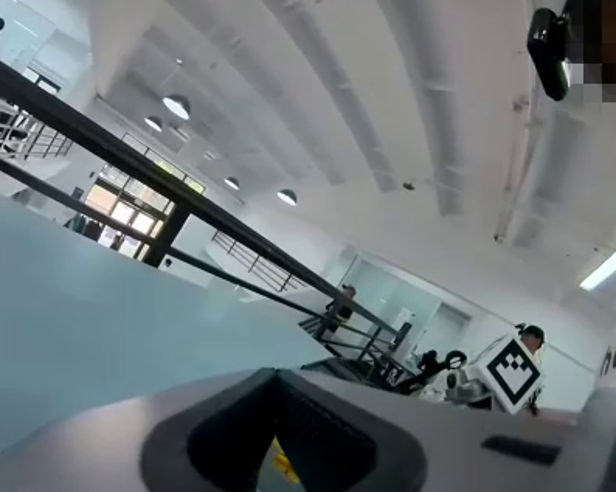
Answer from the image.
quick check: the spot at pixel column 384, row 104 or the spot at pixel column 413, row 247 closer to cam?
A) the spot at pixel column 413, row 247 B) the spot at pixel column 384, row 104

B

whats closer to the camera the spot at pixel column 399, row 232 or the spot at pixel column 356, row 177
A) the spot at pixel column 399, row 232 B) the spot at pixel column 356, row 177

A

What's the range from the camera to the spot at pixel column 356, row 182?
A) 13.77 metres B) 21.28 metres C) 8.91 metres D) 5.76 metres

D

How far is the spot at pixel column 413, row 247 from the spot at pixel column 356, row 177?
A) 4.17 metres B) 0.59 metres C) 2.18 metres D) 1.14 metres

C

